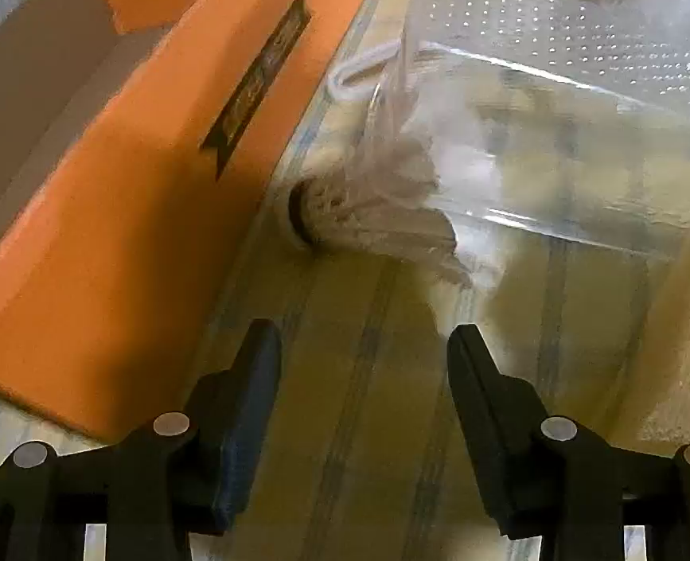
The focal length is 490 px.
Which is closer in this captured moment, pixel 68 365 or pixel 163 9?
pixel 68 365

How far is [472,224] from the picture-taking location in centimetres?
16.9

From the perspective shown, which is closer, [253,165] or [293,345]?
[293,345]

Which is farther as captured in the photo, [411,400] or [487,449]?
[411,400]

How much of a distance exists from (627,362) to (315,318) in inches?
4.22

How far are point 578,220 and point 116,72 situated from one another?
0.340 meters

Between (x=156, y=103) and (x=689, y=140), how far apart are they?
20.1cm

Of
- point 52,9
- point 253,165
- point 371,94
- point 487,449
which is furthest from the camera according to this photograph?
point 52,9

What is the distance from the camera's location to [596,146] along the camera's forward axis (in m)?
0.174

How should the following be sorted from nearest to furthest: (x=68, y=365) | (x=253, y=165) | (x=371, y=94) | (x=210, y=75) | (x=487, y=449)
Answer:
(x=487, y=449) < (x=68, y=365) < (x=210, y=75) < (x=253, y=165) < (x=371, y=94)

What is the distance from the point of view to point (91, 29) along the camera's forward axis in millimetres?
332

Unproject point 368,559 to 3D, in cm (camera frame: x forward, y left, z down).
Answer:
(12.9, -0.6, 8.4)

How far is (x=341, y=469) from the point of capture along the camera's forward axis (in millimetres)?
146

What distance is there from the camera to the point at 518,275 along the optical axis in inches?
6.33

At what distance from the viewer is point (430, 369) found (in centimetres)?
15.5

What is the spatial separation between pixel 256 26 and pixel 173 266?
9.6 cm

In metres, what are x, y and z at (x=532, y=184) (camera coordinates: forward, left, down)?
(0.175, -0.072, -0.035)

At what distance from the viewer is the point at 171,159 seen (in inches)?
5.62

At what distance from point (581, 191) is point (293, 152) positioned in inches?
5.05

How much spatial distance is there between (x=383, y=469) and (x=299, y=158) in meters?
0.140

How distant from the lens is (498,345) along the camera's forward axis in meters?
0.151

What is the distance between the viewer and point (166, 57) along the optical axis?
12.5 centimetres

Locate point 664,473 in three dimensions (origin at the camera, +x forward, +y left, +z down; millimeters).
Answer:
(67, -54, 36)
